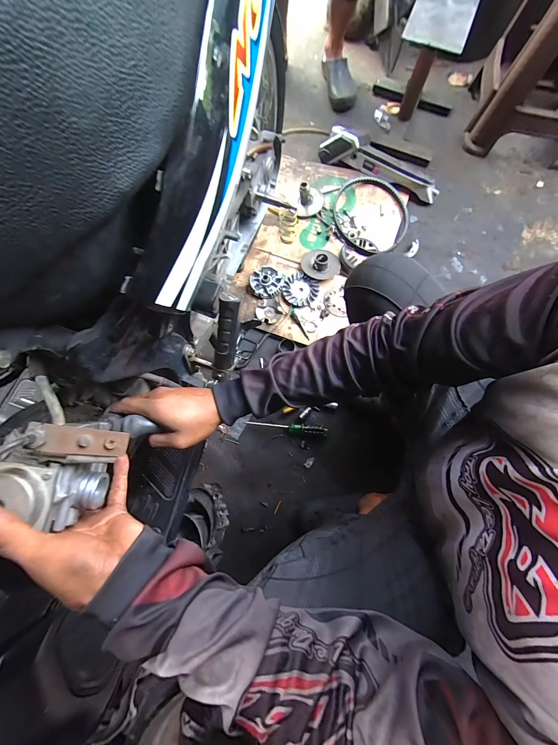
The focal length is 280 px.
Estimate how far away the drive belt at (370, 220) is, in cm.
88.4
